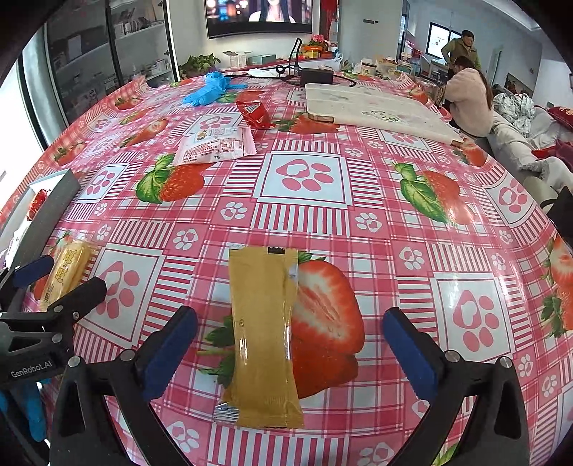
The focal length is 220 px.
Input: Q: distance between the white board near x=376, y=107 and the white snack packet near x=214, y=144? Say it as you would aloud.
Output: Ten inches
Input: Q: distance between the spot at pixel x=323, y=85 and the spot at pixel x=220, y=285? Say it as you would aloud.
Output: Sixteen inches
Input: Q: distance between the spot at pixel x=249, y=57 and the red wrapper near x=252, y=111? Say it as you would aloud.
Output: Ninety-eight inches
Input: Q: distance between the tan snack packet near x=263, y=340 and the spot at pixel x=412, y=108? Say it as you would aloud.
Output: Sixteen inches
